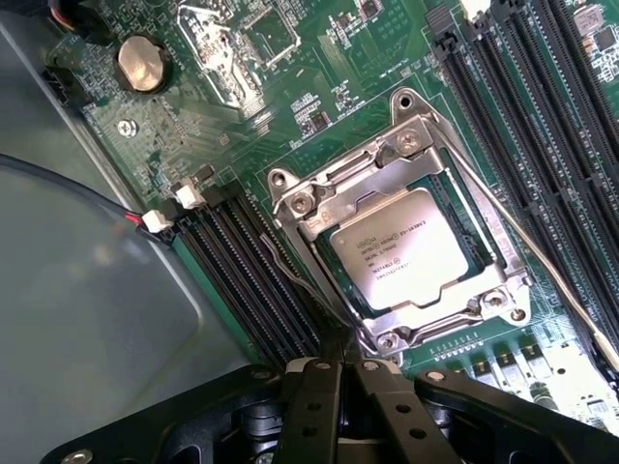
Operator: Determine whether the surface at x=279, y=251 is positioned at a distance of less than 75 mm from the camera. (Y/N)
Robot: N
Operator: For the surface at x=63, y=280 and the surface at x=154, y=215, whose distance to the camera is larger?
Robot: the surface at x=154, y=215
Operator: For this image, determine the depth of the cpu at x=401, y=249.
Robot: about 146 mm
Operator: Give me the direct distance from the surface at x=197, y=271 to the green motherboard at x=319, y=106.
Robot: about 93 mm
Operator: which one closer to camera, the surface at x=197, y=271 or the surface at x=426, y=162?
Robot: the surface at x=426, y=162
Operator: For this photo, is the surface at x=301, y=428 or the green motherboard at x=319, y=106 closer to the camera?
Robot: the surface at x=301, y=428
Operator: depth of the surface at x=499, y=147
Robot: about 131 mm
Operator: How far is the surface at x=279, y=251 away from the cpu at x=401, y=249?
Robot: about 52 mm
